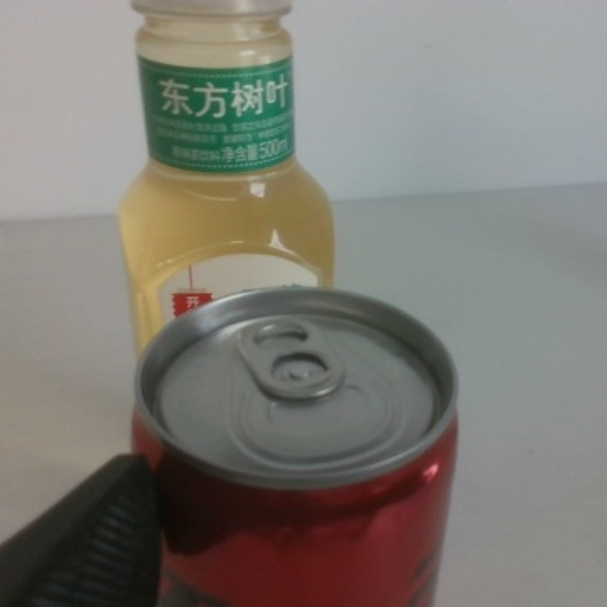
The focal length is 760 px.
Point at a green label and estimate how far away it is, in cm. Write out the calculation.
Position in the image: (218, 110)
Edges: (145, 114), (292, 114)
Apparent size = 292 - 145 = 147 px
True size ≈ 3.7 cm
Depth = focal length × true size / apparent size = 760 × 3.7 / 147 = 19.1 cm
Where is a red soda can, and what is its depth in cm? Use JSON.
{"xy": [295, 429], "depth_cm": 12.0}
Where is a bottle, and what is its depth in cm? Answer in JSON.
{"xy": [225, 209], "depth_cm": 19.9}
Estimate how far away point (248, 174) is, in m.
0.200
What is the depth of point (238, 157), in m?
0.197
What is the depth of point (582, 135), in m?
0.574
